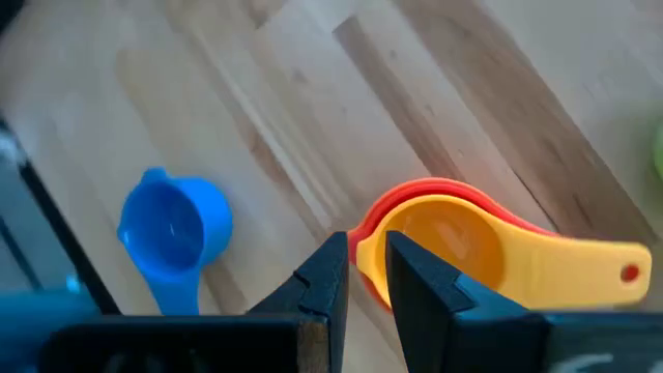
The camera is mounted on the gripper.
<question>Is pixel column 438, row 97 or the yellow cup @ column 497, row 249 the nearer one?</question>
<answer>yellow cup @ column 497, row 249</answer>
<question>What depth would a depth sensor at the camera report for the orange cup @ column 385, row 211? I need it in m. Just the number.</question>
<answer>0.184</answer>
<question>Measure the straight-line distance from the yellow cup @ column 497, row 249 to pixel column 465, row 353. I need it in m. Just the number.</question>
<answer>0.129</answer>
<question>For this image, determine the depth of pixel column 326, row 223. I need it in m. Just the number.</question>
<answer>0.255</answer>
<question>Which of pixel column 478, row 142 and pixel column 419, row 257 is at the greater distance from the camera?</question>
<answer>pixel column 478, row 142</answer>
